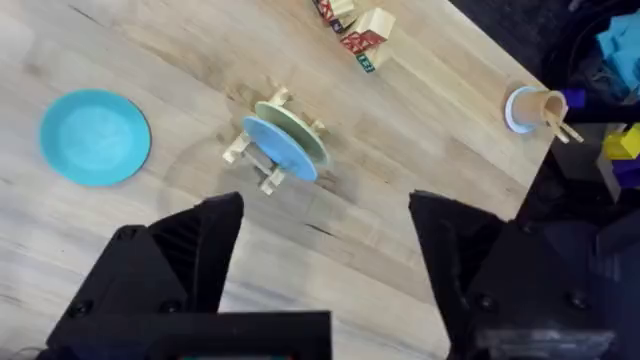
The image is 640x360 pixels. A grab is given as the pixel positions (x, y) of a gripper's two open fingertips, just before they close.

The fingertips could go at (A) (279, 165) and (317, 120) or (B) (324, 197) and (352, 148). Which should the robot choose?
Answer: A

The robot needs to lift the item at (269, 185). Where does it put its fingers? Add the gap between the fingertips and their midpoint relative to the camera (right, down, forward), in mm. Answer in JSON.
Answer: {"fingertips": [[305, 185], [325, 139]], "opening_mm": 60, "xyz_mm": [-11, -15, 442]}

